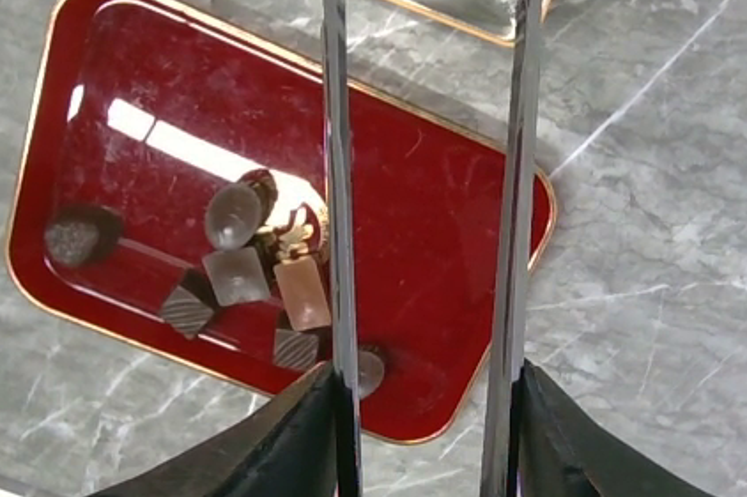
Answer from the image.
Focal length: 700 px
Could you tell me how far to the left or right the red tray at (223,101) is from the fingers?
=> left: 10.4 cm
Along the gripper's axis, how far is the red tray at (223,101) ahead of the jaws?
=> approx. 19.5 cm
